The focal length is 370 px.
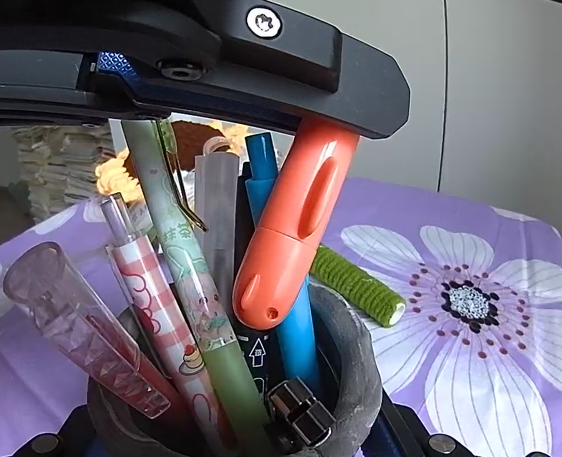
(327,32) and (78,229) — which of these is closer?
(327,32)

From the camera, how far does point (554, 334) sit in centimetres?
20.5

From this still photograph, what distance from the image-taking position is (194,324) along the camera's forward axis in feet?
0.287

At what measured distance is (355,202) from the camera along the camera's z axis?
408mm

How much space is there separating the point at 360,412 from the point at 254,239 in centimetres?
4.6

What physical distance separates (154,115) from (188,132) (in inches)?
13.96

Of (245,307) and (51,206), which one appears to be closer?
(245,307)

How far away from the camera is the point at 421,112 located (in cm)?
58.6

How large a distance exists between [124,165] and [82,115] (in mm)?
374

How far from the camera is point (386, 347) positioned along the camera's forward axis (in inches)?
8.39

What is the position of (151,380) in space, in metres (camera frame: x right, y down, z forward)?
(-0.029, 0.034, 0.075)

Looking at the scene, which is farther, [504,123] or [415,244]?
[504,123]

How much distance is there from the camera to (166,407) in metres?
0.079

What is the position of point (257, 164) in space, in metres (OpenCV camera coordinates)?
(-0.006, -0.016, 0.091)

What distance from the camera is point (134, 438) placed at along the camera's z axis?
6.4 centimetres

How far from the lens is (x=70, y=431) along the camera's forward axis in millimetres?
71

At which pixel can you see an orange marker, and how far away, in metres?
(294,229), 0.076 metres

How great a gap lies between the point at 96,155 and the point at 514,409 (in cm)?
122.6
